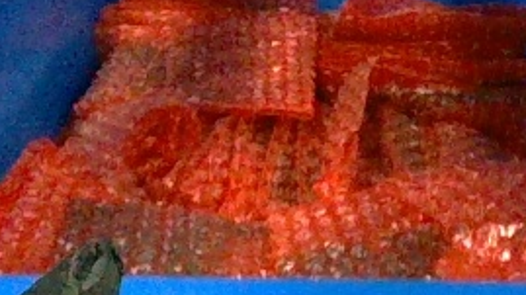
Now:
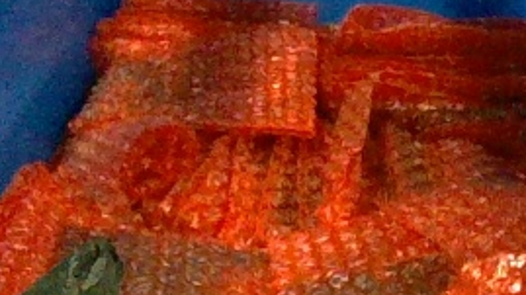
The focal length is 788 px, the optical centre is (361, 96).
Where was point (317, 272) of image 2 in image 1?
[315, 242]
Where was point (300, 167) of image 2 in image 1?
[298, 146]
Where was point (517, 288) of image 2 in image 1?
[506, 256]
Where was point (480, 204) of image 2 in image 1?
[472, 178]
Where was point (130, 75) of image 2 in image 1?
[133, 59]
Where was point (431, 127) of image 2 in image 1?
[427, 111]
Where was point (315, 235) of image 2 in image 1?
[313, 209]
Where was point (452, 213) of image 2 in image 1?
[445, 188]
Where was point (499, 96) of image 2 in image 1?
[494, 81]
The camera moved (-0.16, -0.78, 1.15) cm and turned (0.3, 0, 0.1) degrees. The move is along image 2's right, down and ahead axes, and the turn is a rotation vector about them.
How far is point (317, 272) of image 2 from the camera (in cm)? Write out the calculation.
Same point in image 1: (315, 242)
Lens distortion: small
Without the rotation = (315, 242) rotated by (-0.3, 0, -0.1) degrees = (315, 246)
Shift in y = 246 - 272 = -26 px
Pixels from centre = 246 - 96 = 150 px
Depth = (focal length · move down - pixels from centre · move ahead) / shift = (788 · (-0.78) - 150 · 1.15) / (-26) = (-614.64 - 172.5) / (-26) = -787.14 / (-26) = 30.3 cm
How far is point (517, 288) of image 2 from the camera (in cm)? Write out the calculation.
Same point in image 1: (506, 256)
Lens distortion: small
Without the rotation = (506, 256) rotated by (-0.3, 0, -0.1) degrees = (506, 260)
Shift in y = 260 - 288 = -28 px
Pixels from centre = 260 - 96 = 164 px
Depth = (focal length · move down - pixels from centre · move ahead) / shift = (788 · (-0.78) - 164 · 1.15) / (-28) = (-614.64 - 188.6) / (-28) = -803.24 / (-28) = 28.7 cm
